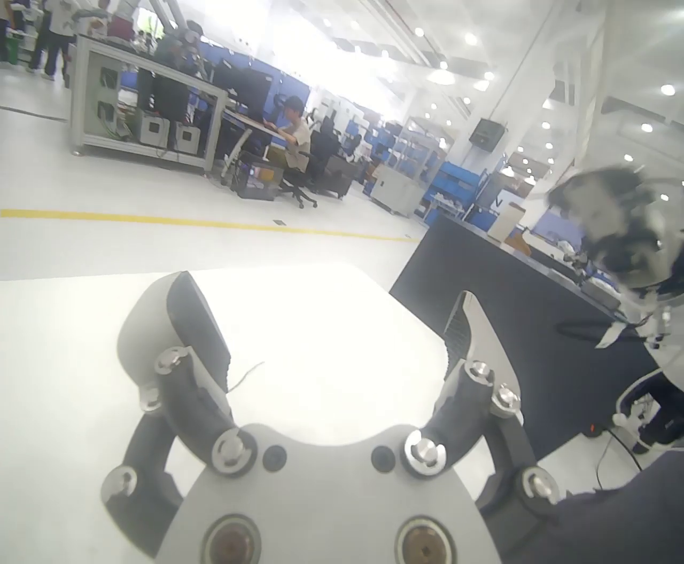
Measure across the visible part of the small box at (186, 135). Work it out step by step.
Actual size ≈ 27.3 cm
Edge pixels: (185, 153), (188, 125)
Size in the image = √((188 - 185)² + (153 - 125)²) = 28 px
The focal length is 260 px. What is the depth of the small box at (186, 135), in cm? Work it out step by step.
Distance = focal length · actual size / size in the image = 260 · 27.3 / 28 = 253.5 cm
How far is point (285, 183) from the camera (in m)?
3.463
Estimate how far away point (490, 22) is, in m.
4.991
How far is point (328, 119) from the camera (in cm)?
376.7
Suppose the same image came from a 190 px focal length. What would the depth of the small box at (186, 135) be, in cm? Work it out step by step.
Distance = focal length · actual size / size in the image = 190 · 27.3 / 28 = 185.2 cm
